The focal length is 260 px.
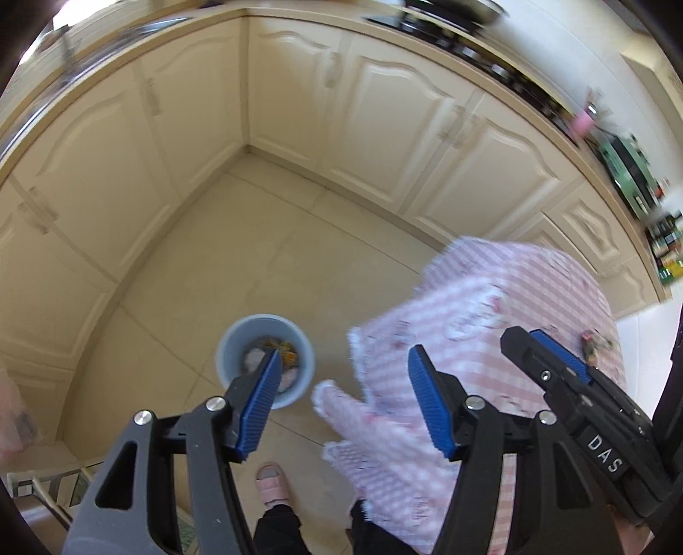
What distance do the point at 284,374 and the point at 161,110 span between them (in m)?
0.936

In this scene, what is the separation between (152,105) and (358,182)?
0.841 m

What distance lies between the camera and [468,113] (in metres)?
0.569

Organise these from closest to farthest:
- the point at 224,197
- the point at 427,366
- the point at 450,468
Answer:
the point at 427,366 → the point at 450,468 → the point at 224,197

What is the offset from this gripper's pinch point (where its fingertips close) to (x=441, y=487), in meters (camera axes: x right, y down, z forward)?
(0.106, 0.184, 0.077)

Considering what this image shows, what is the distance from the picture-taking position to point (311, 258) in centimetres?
102.3

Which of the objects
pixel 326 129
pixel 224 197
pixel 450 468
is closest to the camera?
pixel 450 468

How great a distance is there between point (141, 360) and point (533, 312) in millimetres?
1140

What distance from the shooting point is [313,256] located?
102.9cm

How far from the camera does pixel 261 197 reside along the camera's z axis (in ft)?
3.551

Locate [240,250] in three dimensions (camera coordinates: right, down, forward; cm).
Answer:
(-40.9, -13.6, 97.7)

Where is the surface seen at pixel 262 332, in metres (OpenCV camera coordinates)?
(-0.243, 0.141, 0.746)

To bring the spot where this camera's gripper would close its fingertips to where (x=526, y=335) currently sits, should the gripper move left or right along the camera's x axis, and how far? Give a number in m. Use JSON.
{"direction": "right", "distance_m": 0.102}

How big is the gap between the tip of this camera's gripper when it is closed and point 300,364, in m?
0.692

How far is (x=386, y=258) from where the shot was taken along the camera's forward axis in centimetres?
109.4

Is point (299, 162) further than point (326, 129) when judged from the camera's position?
Yes

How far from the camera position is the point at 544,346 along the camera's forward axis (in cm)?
10.9

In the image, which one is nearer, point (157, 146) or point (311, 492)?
point (157, 146)

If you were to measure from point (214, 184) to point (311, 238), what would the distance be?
0.548 metres

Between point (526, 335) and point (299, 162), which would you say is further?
point (299, 162)

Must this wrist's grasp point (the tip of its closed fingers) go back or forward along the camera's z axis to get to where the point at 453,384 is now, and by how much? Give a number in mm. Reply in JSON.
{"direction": "back", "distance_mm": 42}

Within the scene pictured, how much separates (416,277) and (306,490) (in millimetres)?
954

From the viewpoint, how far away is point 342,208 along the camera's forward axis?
3.745 ft

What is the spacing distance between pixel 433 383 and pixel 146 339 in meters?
1.047

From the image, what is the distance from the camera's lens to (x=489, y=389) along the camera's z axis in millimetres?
237

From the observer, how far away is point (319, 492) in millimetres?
707

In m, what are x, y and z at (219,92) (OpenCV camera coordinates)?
(-0.458, -0.707, 0.692)
